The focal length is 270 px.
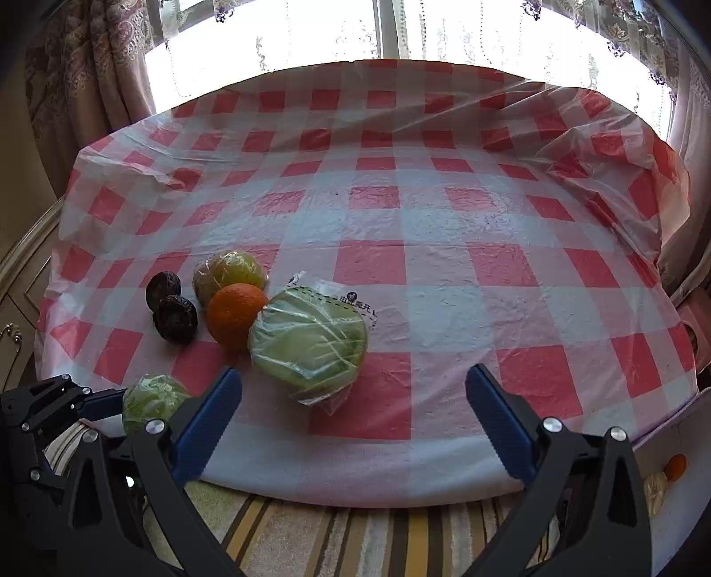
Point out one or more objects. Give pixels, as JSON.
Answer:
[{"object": "pale tray", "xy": [680, 502]}]

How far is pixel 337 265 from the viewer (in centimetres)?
22.5

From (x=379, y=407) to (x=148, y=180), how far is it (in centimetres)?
50.1

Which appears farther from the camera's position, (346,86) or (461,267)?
(346,86)

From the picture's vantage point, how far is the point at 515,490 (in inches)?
4.00

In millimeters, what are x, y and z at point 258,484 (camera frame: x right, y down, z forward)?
(-52, 104, 115)

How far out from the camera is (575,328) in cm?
15.8

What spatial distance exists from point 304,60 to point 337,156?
351 millimetres

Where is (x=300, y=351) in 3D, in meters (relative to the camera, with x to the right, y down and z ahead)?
(-0.027, 0.029, 0.132)

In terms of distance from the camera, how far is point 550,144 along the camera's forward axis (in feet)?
1.040

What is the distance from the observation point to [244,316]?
155 mm

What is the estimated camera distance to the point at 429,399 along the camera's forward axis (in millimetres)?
143

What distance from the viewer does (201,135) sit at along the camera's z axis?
439 mm

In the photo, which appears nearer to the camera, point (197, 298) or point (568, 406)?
point (568, 406)

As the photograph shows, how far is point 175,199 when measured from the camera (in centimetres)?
37.6

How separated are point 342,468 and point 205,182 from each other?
0.475m

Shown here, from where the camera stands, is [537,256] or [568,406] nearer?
[568,406]

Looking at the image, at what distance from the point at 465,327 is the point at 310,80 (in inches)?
21.85
